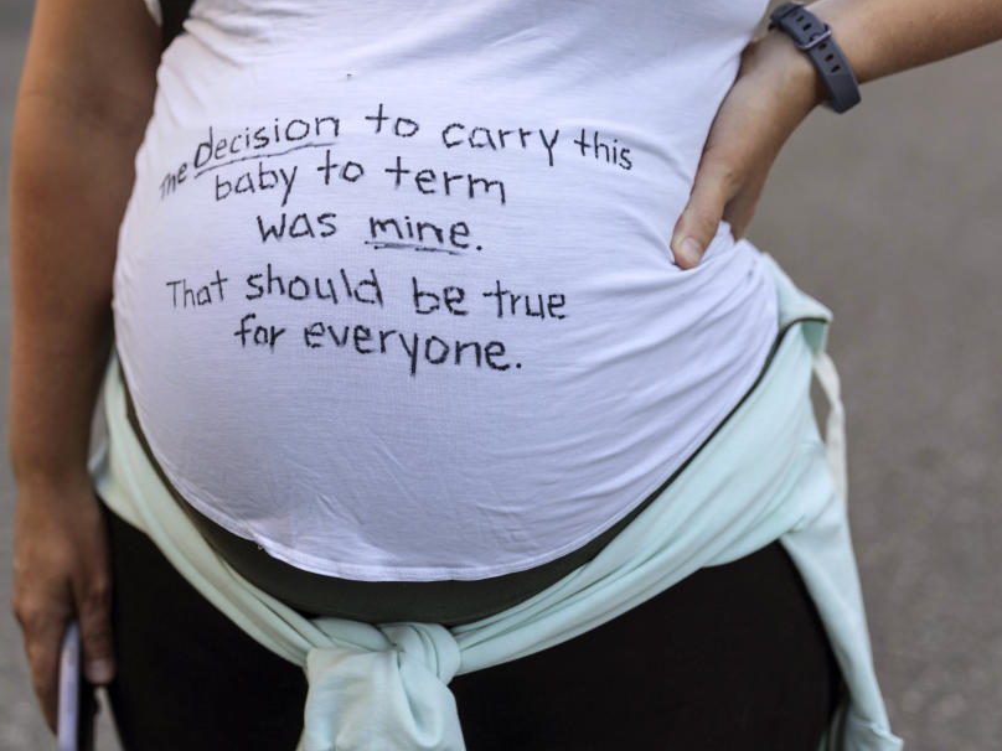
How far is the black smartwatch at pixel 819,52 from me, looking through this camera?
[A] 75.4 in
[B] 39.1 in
B
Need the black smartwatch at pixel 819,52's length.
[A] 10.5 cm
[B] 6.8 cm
B
